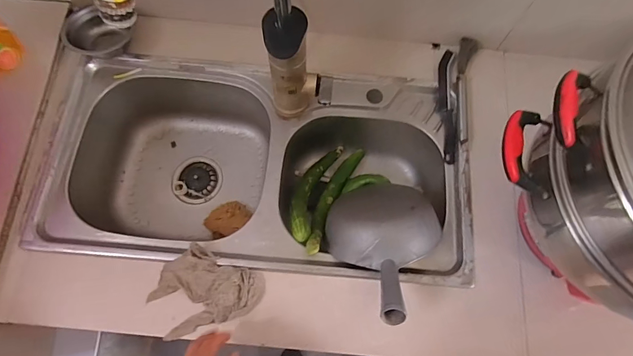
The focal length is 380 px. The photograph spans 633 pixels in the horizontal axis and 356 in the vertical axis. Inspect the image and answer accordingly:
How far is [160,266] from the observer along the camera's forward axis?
0.59 metres

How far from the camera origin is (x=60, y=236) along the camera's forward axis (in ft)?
1.97

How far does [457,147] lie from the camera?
2.177 feet

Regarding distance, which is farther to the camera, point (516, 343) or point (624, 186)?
point (516, 343)

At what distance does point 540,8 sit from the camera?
0.66 meters

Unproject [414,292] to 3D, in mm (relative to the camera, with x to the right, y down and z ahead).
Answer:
(154, 180, 591)

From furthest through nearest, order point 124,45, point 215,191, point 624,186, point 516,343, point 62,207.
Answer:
point 215,191 > point 124,45 > point 62,207 > point 516,343 > point 624,186

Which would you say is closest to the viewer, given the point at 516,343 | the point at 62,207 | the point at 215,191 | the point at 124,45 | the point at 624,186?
the point at 624,186

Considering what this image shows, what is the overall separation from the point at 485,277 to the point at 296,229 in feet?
1.03

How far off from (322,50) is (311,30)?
0.05 m

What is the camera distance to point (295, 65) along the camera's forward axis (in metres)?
0.55

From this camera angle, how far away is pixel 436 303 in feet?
1.92

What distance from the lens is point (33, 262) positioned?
585mm

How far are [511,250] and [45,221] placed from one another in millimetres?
763

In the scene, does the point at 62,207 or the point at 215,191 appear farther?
the point at 215,191

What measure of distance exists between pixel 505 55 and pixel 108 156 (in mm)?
807

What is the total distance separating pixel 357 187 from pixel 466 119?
0.774 feet

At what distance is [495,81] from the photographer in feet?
2.38

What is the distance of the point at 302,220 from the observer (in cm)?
63.5

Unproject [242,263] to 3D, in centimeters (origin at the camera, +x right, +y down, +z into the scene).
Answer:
(-11.8, 13.7, 59.6)

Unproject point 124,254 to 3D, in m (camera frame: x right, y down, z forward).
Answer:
(-0.305, 0.122, 0.596)

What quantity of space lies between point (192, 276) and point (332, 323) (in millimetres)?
230

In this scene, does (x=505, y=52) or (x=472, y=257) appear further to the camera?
(x=505, y=52)
